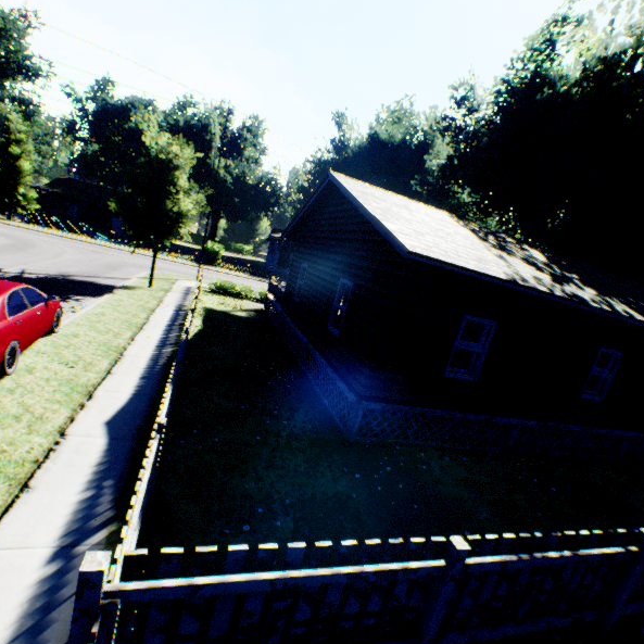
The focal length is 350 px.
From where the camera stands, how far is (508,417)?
948cm

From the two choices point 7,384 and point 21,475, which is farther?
point 7,384

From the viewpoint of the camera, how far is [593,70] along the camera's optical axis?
22040 millimetres

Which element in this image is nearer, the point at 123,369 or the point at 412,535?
the point at 412,535

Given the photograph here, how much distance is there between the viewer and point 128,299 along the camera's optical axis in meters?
15.5

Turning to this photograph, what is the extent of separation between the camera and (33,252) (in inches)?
823

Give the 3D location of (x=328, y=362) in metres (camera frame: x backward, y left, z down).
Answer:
(-10.09, -0.21, 1.17)

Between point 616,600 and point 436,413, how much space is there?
4.41m

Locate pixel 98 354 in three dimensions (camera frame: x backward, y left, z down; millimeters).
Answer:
(-9190, 5832, 853)

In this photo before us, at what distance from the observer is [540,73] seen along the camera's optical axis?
1000 inches

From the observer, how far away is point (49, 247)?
24.1 metres

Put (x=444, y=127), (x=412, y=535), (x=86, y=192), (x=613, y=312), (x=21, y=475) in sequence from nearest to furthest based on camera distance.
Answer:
(x=21, y=475) < (x=412, y=535) < (x=613, y=312) < (x=444, y=127) < (x=86, y=192)

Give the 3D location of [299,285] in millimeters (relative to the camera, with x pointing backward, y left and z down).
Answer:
(-15141, 963, -1603)

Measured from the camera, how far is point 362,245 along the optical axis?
9.36 metres

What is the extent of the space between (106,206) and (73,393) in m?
47.0

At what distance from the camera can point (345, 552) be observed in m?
3.06

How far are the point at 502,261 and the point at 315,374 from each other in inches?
273

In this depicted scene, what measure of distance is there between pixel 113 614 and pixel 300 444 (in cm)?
520

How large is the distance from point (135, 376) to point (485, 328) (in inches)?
628

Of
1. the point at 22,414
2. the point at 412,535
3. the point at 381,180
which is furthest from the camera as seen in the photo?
the point at 381,180

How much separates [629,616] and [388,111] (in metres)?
80.6

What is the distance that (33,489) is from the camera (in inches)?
183

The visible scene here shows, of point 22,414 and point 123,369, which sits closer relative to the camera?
point 22,414
